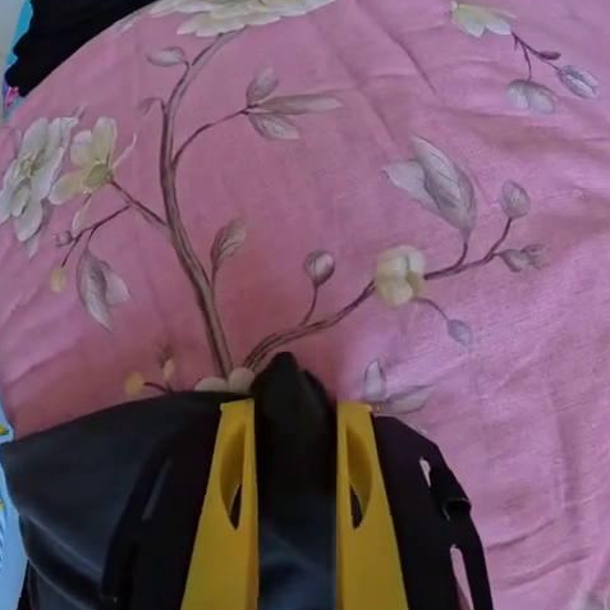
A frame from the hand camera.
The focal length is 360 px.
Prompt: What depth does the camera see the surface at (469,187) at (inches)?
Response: about 6.6 in

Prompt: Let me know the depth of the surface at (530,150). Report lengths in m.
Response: about 0.166 m

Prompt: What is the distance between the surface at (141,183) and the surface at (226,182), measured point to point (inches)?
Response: about 2.2 in

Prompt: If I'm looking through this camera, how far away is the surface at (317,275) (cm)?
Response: about 17.0 cm

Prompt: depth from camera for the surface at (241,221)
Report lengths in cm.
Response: about 18.2 cm

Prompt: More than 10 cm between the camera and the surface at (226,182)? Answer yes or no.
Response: yes

